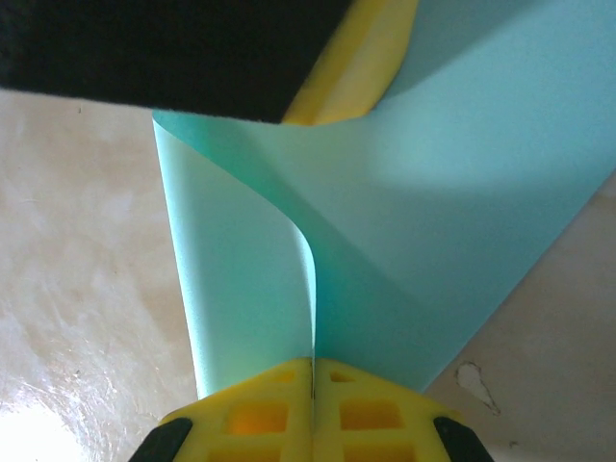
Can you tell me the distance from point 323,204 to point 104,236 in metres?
0.076

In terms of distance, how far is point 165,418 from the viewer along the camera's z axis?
6.5 centimetres

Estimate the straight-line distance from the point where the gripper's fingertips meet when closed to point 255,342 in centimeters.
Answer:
1.8

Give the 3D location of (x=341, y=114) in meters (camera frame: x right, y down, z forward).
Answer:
(0.006, -0.020, 0.064)

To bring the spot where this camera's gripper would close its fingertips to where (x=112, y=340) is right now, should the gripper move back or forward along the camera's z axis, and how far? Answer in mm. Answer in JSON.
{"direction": "forward", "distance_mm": 28}

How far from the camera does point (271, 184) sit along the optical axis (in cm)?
9.7

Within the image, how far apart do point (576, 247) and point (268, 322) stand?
0.232 ft

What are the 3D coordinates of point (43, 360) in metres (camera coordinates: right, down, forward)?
(-0.095, 0.045, 0.135)

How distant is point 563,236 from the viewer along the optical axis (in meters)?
0.074

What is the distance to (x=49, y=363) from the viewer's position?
5.26 inches

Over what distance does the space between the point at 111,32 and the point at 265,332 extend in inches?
3.02

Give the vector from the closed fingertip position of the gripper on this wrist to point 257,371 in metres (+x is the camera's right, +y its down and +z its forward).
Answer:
(-0.014, 0.001, 0.008)

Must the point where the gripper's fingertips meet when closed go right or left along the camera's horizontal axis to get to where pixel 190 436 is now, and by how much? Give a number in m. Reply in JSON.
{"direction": "left", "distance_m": 0.019}

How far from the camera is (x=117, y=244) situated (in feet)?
0.390

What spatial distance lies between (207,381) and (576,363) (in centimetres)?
9.0

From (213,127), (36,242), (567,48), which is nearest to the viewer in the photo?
(567,48)

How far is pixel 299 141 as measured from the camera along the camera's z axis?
0.308ft

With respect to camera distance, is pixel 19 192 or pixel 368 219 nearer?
pixel 368 219

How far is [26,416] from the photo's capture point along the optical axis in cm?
14.0

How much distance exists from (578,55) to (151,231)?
0.369 feet

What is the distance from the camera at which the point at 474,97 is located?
0.079 meters

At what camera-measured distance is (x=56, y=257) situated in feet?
0.426

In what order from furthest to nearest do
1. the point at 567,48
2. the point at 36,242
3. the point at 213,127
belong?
the point at 36,242 > the point at 213,127 > the point at 567,48

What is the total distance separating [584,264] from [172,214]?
101mm

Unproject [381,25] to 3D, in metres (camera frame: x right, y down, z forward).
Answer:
(0.010, -0.030, 0.053)

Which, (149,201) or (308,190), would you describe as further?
(149,201)

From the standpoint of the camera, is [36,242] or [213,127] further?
[36,242]
